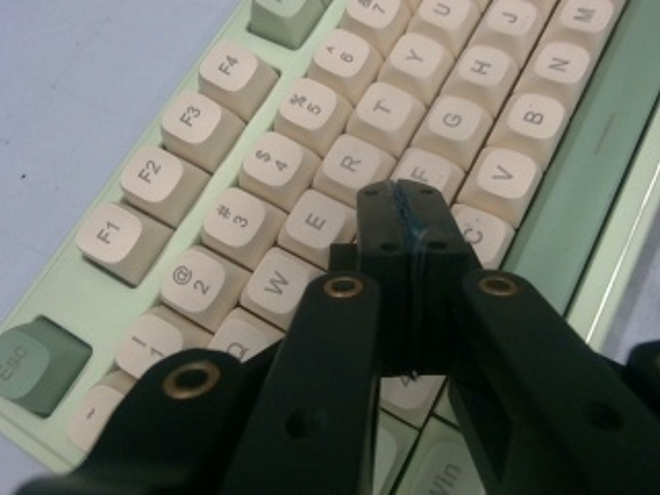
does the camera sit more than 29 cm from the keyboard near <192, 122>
no
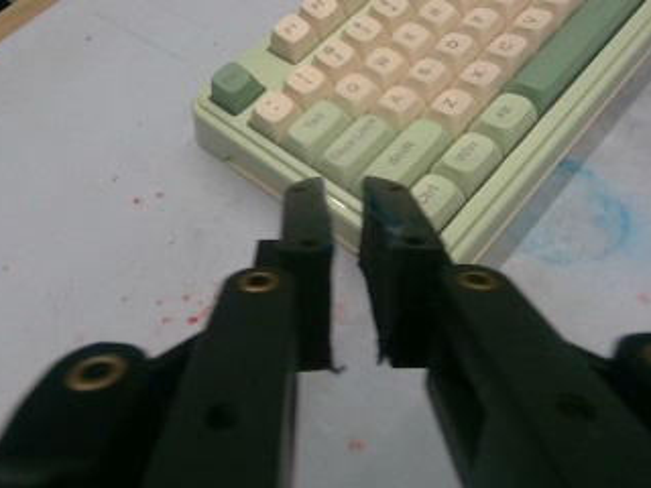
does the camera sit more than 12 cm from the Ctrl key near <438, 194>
yes
